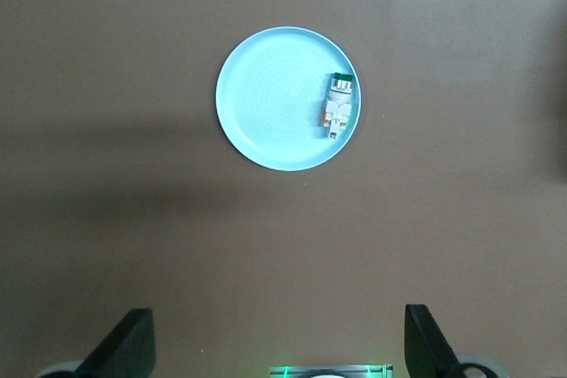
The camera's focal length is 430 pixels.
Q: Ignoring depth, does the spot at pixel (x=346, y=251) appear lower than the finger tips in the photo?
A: no
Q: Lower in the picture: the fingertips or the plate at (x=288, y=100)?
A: the fingertips
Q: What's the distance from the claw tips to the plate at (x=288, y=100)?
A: ~0.414 metres
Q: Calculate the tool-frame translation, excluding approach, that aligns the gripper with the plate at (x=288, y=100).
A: left: 0.016 metres and up: 0.100 metres
